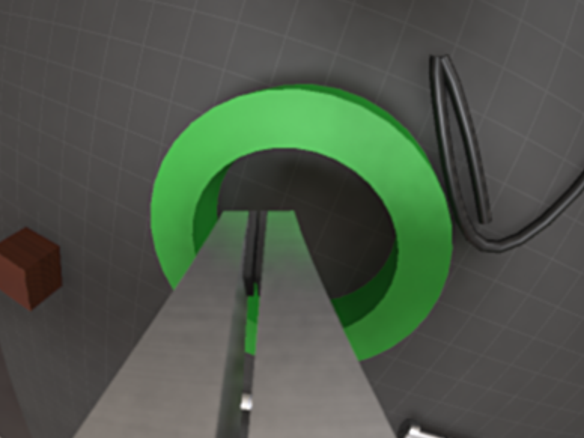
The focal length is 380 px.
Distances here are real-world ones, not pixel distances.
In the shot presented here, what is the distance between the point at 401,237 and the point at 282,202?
0.052 m

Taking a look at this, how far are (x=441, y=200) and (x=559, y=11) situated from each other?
85 mm

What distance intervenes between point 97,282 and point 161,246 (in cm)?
8.6

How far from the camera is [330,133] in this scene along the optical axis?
4.54 inches

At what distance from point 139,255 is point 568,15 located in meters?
0.218

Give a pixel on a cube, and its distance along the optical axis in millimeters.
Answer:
(27, 267), 173 millimeters

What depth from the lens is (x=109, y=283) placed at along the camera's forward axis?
0.199 m

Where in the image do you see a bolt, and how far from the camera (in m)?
[413, 432], 0.178 m

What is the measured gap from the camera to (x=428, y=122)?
0.425ft

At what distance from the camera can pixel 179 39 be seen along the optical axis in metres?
0.136

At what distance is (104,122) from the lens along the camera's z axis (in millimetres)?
159

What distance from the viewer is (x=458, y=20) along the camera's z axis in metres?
0.112

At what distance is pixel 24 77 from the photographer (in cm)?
15.9

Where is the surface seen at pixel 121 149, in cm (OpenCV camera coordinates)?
(-7.8, -3.1, 16.2)

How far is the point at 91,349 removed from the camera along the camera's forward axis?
23.3 centimetres

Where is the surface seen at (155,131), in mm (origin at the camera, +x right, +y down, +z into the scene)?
(-59, -37, 155)
